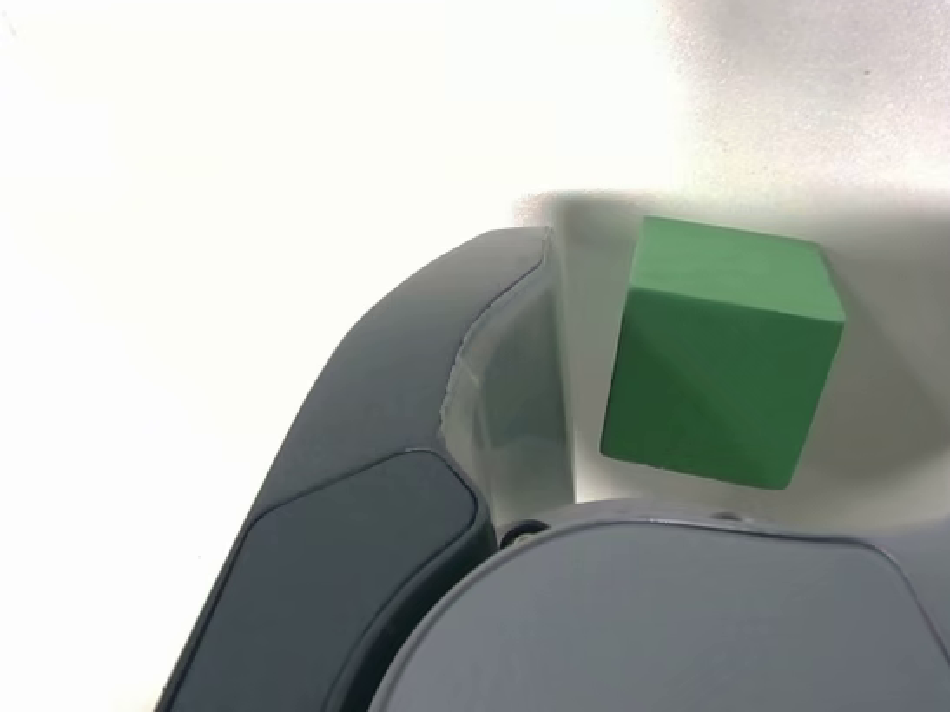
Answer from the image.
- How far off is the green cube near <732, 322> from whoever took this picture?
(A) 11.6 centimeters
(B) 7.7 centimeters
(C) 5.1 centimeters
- A
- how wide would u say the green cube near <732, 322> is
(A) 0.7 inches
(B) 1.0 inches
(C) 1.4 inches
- C
